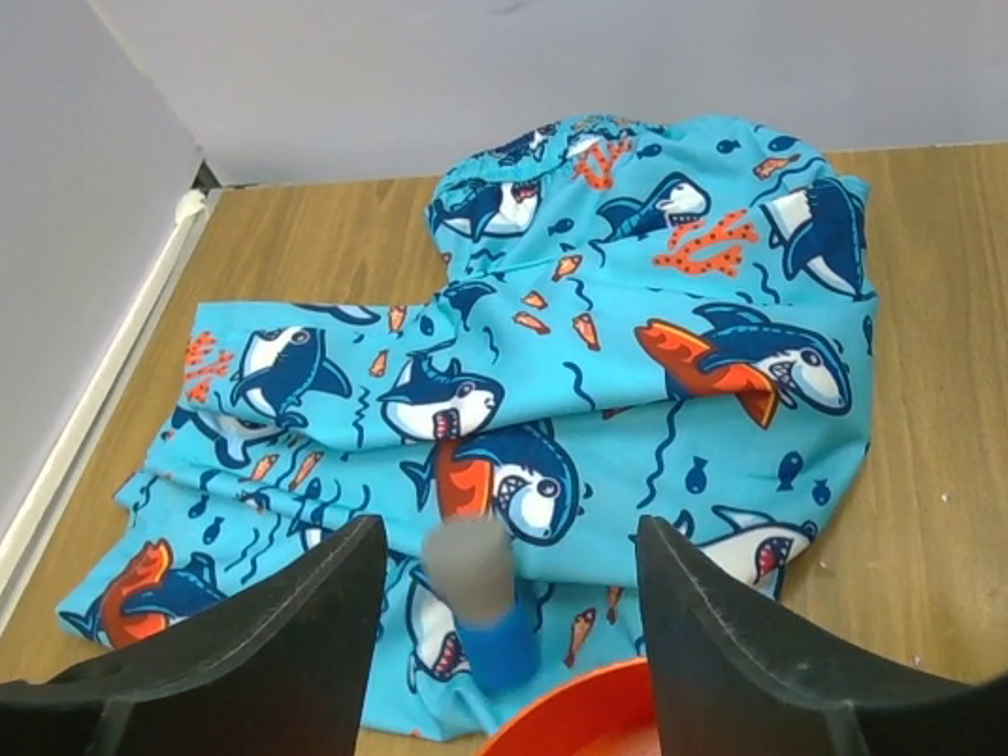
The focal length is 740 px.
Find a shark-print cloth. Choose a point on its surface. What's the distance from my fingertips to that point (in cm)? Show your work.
Where the fingertips would meet: pixel (510, 534), depth ≈ 14.9 cm
Shark-print cloth: pixel (643, 342), depth ≈ 30.7 cm
Forward = object depth - fingertip depth = 30.7 - 14.9 = 15.8 cm
Right of the fingertips ≈ 4.8 cm
Down from the fingertips ≈ -6.0 cm
Distance = √(forward² + right² + down²) = √(15.8² + 4.8² + (-6.0)²) = 17.6 cm
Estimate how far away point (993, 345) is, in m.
0.327
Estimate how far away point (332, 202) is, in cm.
47.8
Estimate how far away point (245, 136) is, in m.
0.522
